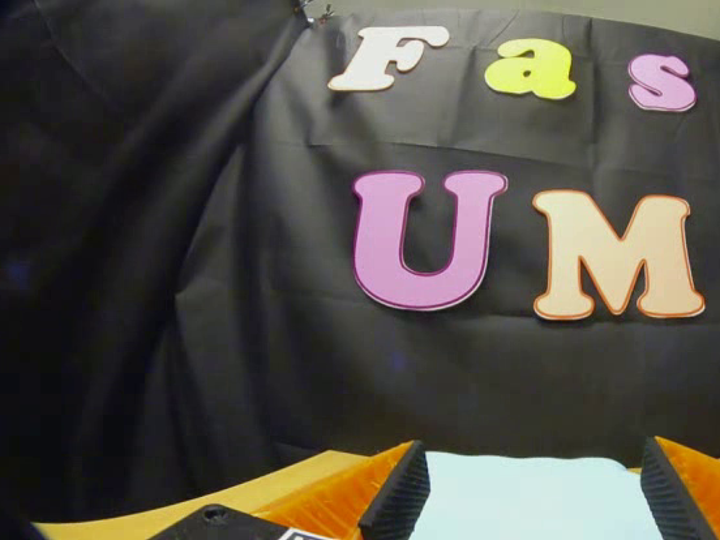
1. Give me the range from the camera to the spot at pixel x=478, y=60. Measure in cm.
roughly 80.4 centimeters
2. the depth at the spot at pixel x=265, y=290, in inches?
roughly 33.3 inches
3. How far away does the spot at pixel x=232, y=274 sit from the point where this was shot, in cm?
roughly 87.5 centimeters
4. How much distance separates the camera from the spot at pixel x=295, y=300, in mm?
roughly 811 millimeters
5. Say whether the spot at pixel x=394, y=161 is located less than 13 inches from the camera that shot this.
no
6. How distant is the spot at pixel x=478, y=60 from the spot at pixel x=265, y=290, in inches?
roughly 28.1 inches
